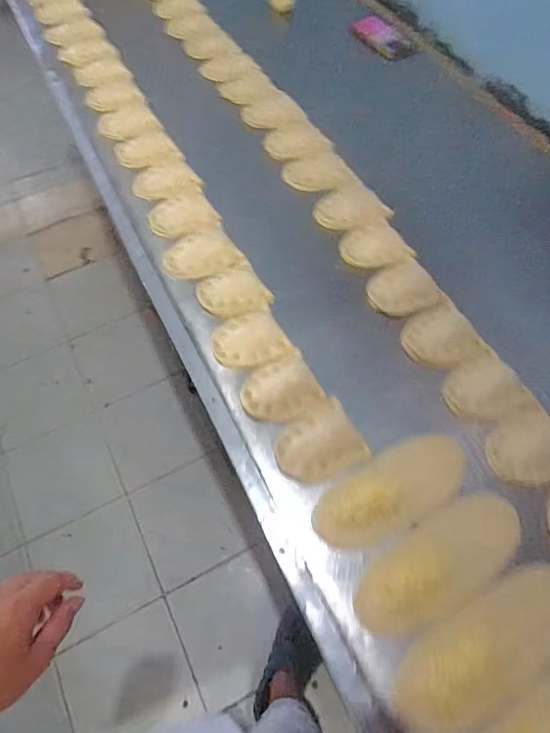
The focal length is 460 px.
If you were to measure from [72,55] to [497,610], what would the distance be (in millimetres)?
1278

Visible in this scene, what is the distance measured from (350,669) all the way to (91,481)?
3.775 ft

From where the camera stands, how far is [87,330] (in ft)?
5.443

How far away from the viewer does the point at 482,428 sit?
0.614 meters

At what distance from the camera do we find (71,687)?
1211mm

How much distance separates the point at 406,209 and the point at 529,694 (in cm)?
100.7

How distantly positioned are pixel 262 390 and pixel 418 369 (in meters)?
0.228

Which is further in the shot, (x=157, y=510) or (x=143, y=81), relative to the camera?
(x=157, y=510)

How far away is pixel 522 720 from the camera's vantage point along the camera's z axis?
1.522 ft

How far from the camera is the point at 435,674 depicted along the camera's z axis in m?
0.480

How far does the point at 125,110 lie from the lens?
3.009 feet

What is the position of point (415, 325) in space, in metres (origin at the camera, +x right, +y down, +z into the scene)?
(0.210, -0.061, 0.691)

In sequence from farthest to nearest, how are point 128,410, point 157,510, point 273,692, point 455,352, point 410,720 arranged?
point 128,410 > point 157,510 > point 273,692 > point 455,352 > point 410,720

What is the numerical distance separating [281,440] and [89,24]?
3.637 feet

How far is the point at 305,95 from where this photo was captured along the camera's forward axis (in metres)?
1.224

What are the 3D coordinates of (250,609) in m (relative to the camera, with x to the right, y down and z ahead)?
(-0.064, 0.637, 1.207)

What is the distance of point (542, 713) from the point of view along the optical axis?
468mm

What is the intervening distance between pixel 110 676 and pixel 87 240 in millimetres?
1507

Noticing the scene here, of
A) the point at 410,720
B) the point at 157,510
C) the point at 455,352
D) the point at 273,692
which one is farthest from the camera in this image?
the point at 157,510

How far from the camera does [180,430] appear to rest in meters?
1.423

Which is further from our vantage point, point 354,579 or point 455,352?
point 455,352

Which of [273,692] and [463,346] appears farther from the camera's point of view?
[273,692]

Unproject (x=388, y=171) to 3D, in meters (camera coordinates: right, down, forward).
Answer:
(0.289, -0.496, 1.172)
